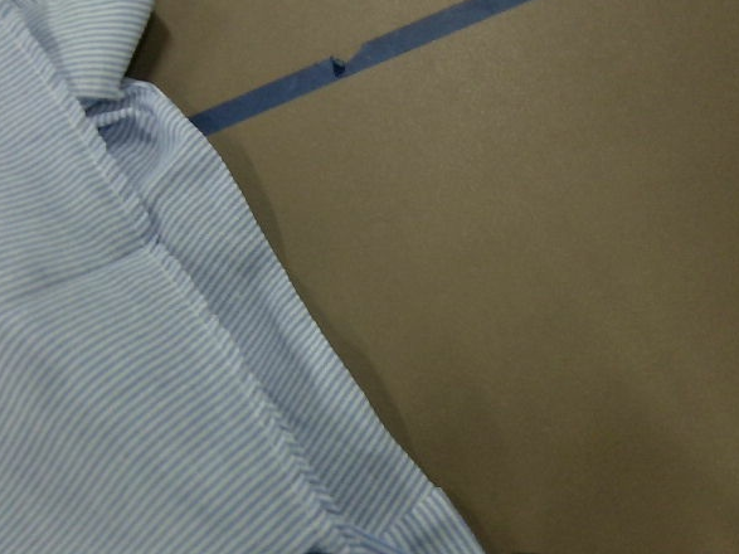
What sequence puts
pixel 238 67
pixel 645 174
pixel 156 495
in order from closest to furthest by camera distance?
pixel 156 495, pixel 645 174, pixel 238 67

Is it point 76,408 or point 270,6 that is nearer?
point 76,408

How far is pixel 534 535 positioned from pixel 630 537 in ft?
0.08

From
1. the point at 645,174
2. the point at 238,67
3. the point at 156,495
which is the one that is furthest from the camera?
the point at 238,67

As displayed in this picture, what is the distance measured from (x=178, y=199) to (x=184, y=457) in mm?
82

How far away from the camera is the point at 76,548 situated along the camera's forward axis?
0.16 metres

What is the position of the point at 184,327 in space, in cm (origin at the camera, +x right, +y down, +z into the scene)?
(-5.4, 1.5, 16.9)

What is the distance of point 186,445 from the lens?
0.16 m

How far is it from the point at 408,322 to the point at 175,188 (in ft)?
0.29

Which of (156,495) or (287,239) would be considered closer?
(156,495)

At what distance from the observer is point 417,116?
0.20 meters

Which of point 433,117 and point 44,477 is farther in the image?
point 433,117

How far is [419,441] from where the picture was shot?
0.17 meters

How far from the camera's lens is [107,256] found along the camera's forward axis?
0.594 ft

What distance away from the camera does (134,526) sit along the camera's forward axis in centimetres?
15.7

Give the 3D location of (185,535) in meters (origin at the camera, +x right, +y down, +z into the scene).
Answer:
(-0.048, 0.068, 0.154)

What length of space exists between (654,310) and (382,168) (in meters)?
0.10

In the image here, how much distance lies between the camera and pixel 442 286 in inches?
7.16

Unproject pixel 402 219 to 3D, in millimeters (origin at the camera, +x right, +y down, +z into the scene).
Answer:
(11, -19, 189)

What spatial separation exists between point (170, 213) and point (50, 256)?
1.50 inches

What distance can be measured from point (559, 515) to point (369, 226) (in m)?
0.10

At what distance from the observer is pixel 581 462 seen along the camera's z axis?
0.541ft

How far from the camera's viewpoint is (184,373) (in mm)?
164
